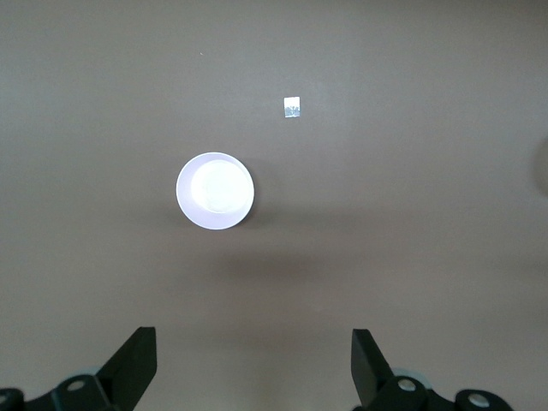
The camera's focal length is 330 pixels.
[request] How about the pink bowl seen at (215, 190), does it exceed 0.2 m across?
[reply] No
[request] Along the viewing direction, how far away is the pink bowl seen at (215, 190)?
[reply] 0.548 m
